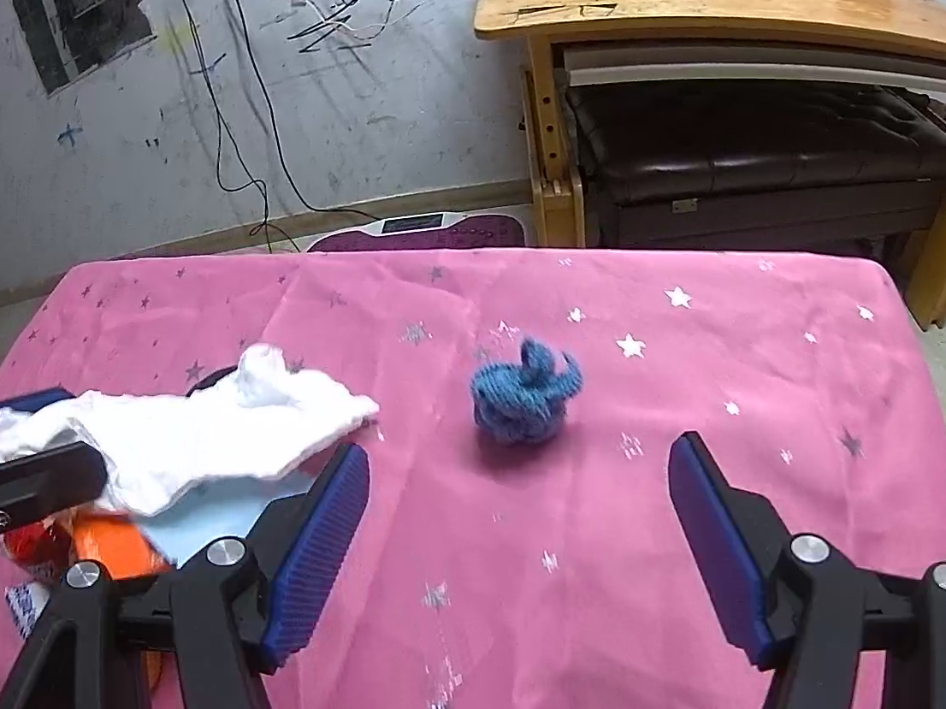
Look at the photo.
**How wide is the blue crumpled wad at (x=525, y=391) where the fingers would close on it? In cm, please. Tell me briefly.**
Roughly 3.4 cm.

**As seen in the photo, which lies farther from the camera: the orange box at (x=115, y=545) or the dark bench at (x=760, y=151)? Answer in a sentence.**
The more distant is the dark bench.

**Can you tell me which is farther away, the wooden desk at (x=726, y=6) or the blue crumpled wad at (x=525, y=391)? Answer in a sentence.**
I think the wooden desk.

